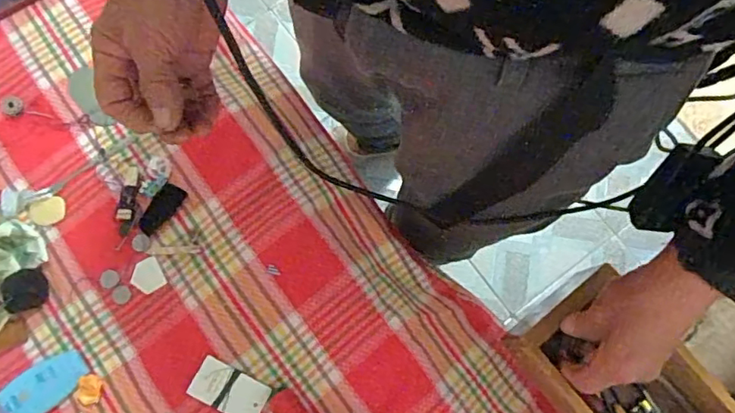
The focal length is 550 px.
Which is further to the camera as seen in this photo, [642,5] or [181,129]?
[181,129]

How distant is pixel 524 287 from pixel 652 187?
0.84 metres

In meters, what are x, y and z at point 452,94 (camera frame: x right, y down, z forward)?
(0.055, -0.072, 0.359)

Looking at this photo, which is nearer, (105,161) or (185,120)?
(185,120)

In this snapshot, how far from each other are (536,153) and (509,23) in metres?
0.13

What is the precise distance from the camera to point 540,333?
48.2cm

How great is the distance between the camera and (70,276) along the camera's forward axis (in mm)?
555

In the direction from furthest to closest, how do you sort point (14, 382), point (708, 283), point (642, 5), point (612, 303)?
point (14, 382) → point (612, 303) → point (708, 283) → point (642, 5)

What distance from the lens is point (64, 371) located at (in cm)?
53.1

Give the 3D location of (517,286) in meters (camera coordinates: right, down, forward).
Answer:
(0.331, 0.176, 1.220)

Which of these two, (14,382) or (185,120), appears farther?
(14,382)

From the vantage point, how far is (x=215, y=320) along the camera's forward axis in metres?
0.55

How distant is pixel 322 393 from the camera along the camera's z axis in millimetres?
531

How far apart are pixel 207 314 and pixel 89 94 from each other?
278mm

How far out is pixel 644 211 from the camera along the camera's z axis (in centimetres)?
41.4

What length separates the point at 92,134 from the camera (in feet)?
1.95

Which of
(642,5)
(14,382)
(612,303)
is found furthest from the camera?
(14,382)

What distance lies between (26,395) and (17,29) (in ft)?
1.30

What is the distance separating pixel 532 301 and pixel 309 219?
2.620 feet

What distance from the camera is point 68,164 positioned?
0.59m

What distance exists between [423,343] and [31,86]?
509mm

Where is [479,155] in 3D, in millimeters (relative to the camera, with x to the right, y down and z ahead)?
(83, -38, 411)

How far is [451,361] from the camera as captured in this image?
558 mm
